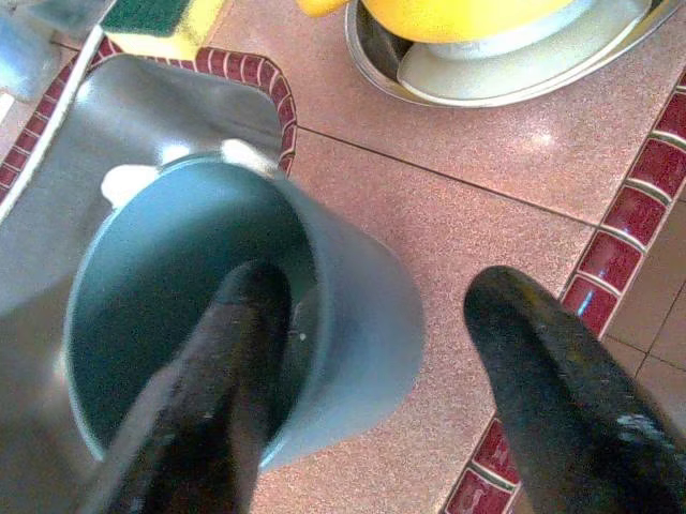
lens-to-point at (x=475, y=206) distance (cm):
18.4
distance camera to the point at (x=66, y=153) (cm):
43.8
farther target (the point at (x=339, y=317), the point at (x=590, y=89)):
point at (x=590, y=89)
